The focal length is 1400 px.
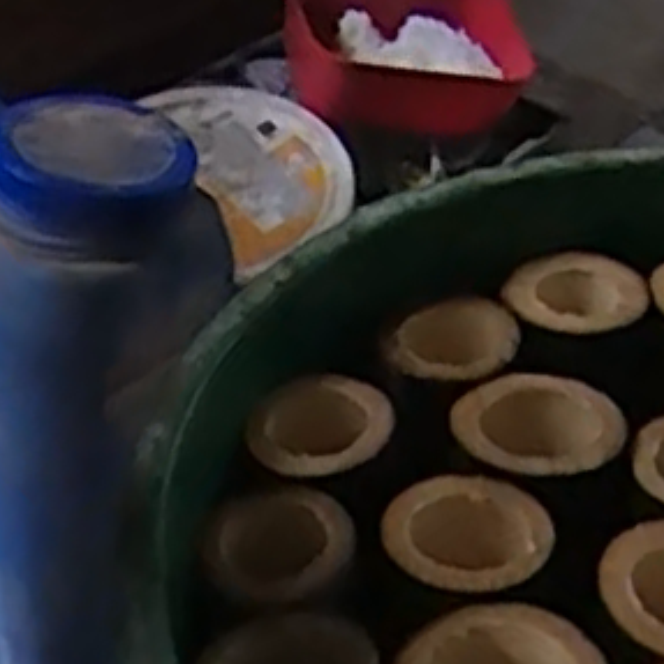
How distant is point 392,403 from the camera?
56.9 cm

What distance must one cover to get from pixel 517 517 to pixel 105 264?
13.89 inches

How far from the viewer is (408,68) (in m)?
1.21

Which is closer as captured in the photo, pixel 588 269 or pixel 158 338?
pixel 588 269

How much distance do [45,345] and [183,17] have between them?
619 millimetres

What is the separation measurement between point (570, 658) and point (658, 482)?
0.10 metres

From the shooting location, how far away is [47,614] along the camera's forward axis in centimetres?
91.0

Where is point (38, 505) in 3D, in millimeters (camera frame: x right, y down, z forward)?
(-180, 106, 866)

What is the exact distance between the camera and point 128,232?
803 millimetres

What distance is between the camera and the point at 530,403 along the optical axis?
57.0cm

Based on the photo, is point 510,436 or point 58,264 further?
point 58,264

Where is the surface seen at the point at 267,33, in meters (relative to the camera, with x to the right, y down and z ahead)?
(-0.060, -0.278, 1.286)

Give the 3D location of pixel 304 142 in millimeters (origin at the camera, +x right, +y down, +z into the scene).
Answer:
(-23, -154, 1127)

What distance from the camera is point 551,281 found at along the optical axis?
0.64m

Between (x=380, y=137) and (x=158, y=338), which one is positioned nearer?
(x=158, y=338)

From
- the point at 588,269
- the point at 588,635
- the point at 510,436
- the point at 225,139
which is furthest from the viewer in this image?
the point at 225,139

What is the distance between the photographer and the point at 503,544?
0.51 metres

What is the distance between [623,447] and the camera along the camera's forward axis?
54.3 cm

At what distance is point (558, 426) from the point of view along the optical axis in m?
0.56

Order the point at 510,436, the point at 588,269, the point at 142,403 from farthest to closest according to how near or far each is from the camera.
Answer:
the point at 142,403 > the point at 588,269 > the point at 510,436

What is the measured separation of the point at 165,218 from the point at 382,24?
1.597 ft

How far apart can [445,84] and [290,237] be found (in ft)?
0.75

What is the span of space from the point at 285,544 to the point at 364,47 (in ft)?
2.58
